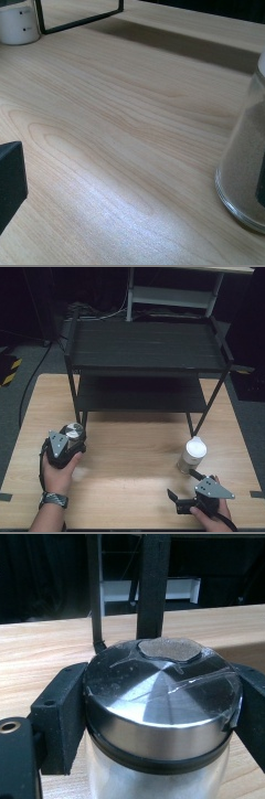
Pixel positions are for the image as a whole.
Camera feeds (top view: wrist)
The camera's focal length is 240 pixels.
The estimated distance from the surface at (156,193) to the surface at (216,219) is 54 mm.
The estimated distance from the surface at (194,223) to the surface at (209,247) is 21 mm.
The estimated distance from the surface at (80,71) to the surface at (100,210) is 266 mm.
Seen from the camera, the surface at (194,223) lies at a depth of 200 mm.
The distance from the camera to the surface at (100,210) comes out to 203 mm.
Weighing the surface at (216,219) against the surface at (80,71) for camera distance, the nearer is the surface at (216,219).
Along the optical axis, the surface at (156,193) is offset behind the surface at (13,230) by 37 mm.
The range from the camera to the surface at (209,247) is 185 mm.
